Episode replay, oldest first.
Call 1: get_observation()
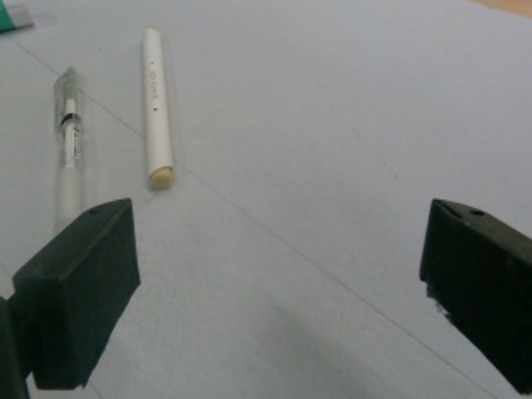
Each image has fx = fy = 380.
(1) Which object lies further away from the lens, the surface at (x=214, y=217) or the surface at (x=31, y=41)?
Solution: The surface at (x=31, y=41).
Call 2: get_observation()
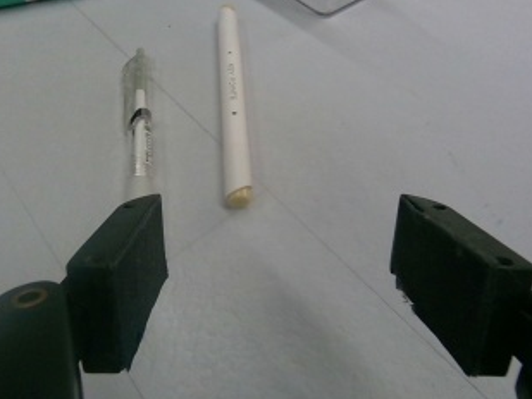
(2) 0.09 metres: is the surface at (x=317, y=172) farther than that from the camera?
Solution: Yes.
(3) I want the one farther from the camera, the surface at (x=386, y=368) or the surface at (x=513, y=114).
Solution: The surface at (x=513, y=114).
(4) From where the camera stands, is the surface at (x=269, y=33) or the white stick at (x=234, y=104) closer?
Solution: The white stick at (x=234, y=104).
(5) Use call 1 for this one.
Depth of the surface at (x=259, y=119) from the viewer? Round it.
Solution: 0.22 metres.
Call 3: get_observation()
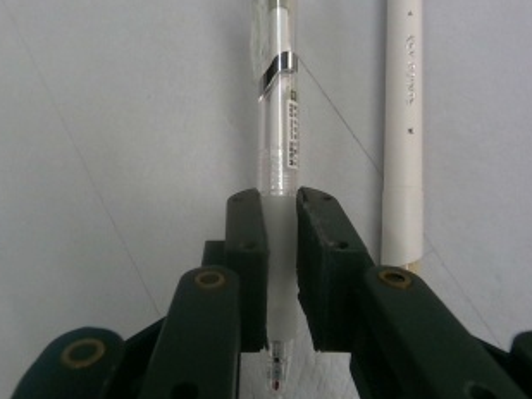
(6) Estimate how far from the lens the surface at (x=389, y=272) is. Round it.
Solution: 0.07 metres.
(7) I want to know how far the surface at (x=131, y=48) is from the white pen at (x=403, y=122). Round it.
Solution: 0.11 metres.
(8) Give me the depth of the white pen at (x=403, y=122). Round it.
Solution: 0.13 metres.
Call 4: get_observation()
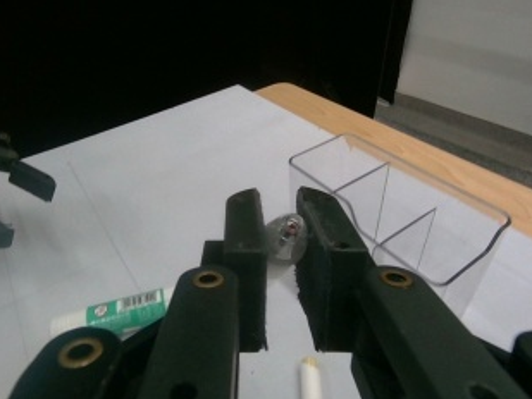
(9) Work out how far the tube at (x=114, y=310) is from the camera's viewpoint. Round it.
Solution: 0.27 metres.
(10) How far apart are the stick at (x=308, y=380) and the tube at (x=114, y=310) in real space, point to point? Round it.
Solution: 0.14 metres.
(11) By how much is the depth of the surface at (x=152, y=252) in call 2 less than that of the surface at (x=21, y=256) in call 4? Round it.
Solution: 0.26 metres.
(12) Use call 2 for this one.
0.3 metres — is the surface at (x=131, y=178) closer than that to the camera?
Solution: Yes.
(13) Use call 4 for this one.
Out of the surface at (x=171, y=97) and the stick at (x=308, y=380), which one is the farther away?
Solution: The surface at (x=171, y=97).
